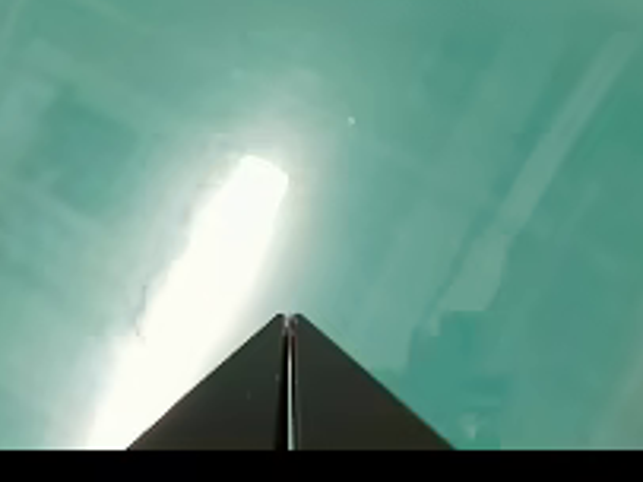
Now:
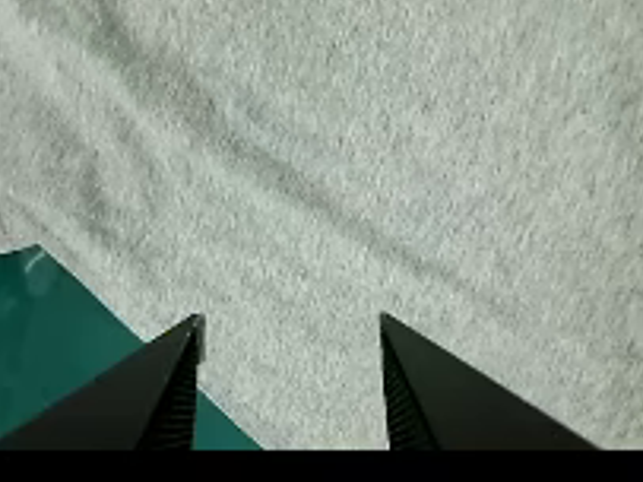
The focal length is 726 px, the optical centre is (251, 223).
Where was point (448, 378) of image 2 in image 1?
on the gripper
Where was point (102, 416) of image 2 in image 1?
on the gripper
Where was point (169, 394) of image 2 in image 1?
on the gripper
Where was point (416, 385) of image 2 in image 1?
on the gripper
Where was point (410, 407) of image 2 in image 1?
on the gripper
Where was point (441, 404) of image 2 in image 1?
on the gripper
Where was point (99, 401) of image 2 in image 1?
on the gripper
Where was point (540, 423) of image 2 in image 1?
on the gripper
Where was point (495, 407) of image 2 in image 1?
on the gripper
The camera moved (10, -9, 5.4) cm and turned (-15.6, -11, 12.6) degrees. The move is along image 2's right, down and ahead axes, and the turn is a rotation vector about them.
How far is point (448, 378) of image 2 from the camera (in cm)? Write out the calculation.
Match in image 1: it moves with the camera, so can't triangulate
Depth ~ 12.8 cm
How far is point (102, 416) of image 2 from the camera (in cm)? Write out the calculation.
Match in image 1: it moves with the camera, so can't triangulate
Depth ~ 11.5 cm
